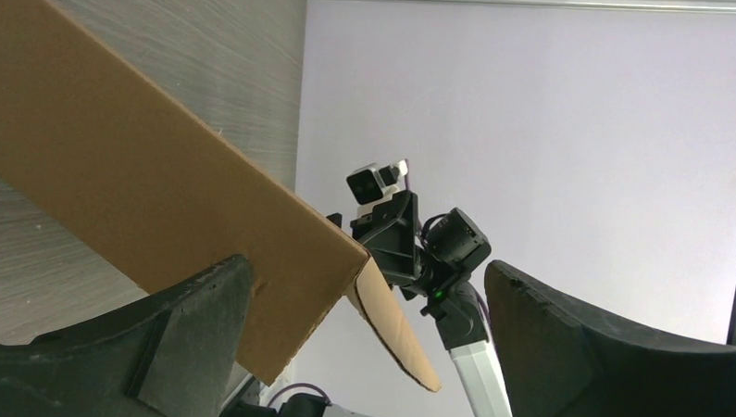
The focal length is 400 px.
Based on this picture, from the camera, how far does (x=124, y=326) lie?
8.0 cm

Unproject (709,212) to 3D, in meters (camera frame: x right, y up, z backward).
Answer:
(0.664, -0.008, -0.762)

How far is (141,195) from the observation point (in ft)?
0.474

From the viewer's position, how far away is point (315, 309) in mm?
143

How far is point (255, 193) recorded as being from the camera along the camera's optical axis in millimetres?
141

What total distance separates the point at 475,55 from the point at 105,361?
0.843 metres

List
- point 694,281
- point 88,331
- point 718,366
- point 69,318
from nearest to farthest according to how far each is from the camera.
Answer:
point 718,366 < point 88,331 < point 69,318 < point 694,281

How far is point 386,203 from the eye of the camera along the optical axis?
45.4cm

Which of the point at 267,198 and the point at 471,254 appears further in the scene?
the point at 471,254

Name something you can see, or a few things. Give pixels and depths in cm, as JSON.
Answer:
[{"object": "box", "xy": [119, 157], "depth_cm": 14.4}]

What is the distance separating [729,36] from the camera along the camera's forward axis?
28.54 inches

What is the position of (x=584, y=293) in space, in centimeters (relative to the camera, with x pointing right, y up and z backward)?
(44.9, -17.6, -81.7)

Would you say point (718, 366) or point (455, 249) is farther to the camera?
point (455, 249)

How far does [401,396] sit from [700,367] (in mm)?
956

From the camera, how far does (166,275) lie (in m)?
0.147

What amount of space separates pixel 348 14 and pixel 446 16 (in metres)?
0.199

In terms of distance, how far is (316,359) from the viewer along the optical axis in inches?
36.70

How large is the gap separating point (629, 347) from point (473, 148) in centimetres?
79.1
